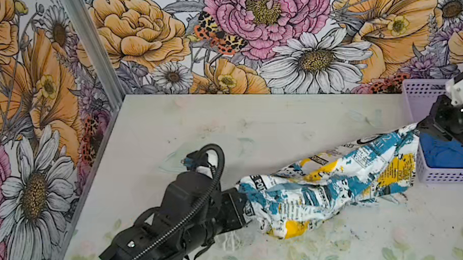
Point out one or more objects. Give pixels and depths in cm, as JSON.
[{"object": "white teal yellow printed garment", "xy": [289, 200], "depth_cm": 76.8}, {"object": "lavender plastic laundry basket", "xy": [422, 95], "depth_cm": 120.7}, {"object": "blue cloth garment", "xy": [443, 151], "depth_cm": 105.4}]
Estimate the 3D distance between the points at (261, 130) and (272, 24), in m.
0.307
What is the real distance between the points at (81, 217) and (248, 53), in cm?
62.9
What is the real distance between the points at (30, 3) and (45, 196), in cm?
43.6
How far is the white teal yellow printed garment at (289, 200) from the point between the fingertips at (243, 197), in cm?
9.2
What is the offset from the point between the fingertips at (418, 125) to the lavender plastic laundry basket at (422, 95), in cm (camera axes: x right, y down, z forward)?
13.2, -10.0, 35.9
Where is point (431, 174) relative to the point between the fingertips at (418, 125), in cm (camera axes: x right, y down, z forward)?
8.1, 12.3, 14.7
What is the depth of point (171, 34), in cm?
110.0
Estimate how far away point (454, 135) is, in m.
0.754
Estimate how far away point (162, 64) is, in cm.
118.0
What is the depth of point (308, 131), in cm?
115.7
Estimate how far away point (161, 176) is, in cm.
104.7
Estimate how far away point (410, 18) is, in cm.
106.2
